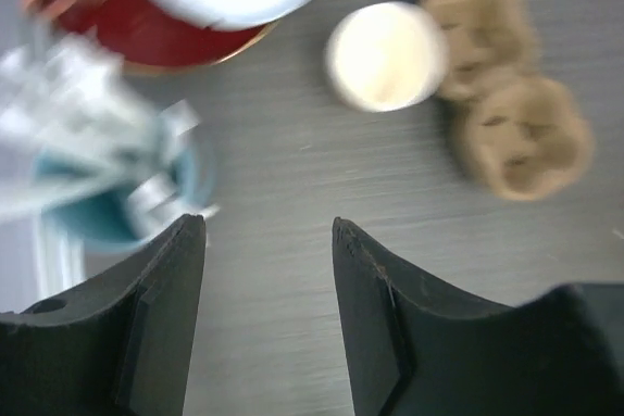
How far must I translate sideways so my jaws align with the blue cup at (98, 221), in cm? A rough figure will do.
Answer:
Left: 13 centimeters.
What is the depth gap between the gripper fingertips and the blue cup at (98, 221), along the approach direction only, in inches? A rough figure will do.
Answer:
4 inches.
